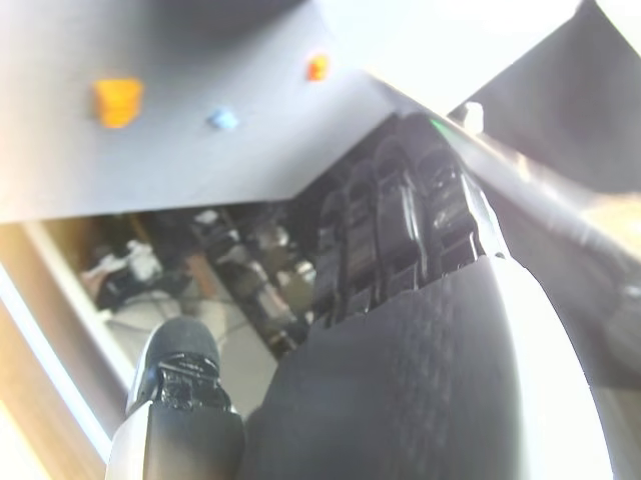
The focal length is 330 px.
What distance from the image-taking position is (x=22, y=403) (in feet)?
1.345

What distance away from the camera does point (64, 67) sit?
0.738 ft

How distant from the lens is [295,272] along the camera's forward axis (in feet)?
7.966

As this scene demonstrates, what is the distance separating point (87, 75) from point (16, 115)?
5.8 cm

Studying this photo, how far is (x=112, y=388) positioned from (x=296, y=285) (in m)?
1.958

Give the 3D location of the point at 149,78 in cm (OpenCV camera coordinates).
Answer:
(-16.5, -15.1, 27.9)

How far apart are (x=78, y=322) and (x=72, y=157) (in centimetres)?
34.4

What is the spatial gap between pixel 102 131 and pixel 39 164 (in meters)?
0.060

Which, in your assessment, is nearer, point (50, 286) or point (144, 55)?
point (144, 55)

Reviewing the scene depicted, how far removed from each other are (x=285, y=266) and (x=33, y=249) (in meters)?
1.944

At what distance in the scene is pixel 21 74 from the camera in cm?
21.0

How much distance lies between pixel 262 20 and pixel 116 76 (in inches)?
5.33

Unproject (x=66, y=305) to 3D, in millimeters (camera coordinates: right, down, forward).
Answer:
(-445, 81, 525)

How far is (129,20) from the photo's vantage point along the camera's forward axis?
225mm

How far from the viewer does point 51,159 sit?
28.8 cm

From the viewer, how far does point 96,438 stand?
17.48 inches

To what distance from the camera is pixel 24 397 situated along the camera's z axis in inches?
16.32

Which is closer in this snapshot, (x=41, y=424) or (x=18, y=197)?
(x=18, y=197)

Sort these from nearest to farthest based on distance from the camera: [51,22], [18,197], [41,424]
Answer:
[51,22] → [18,197] → [41,424]

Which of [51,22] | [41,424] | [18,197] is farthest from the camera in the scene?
[41,424]

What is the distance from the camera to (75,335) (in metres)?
0.508

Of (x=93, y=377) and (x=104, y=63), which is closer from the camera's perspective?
(x=104, y=63)

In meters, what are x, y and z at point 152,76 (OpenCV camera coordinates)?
(-0.162, -0.153, 0.280)
